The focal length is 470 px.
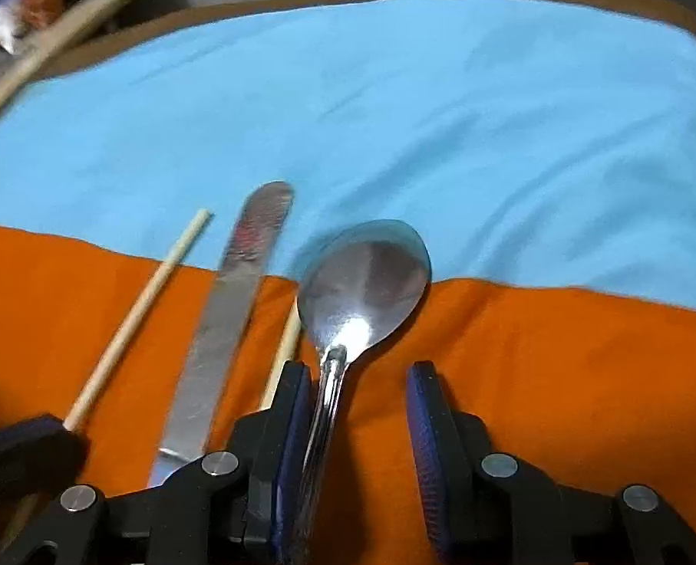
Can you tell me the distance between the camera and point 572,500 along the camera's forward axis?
0.071 metres

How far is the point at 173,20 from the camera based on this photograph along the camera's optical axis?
0.274 m

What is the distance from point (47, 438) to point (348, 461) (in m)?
0.096

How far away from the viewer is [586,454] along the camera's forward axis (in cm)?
10.3

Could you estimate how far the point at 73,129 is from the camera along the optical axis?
0.231m

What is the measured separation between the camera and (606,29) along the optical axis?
0.165m

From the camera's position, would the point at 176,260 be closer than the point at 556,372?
No

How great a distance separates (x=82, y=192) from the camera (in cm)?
20.5

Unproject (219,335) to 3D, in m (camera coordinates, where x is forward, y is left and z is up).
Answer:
(0.147, 0.041, -0.017)

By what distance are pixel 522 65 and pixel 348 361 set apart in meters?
0.136

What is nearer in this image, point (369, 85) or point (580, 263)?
point (580, 263)

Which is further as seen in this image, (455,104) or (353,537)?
(455,104)

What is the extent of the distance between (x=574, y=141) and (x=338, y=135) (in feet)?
0.294

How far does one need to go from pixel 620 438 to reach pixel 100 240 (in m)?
0.207

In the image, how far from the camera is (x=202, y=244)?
17.2 cm

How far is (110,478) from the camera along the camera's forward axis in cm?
12.6

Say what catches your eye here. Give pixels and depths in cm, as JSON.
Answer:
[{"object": "spoon", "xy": [357, 293], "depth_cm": 13.8}]

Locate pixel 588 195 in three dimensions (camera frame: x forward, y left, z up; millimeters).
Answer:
(137, -78, 27)
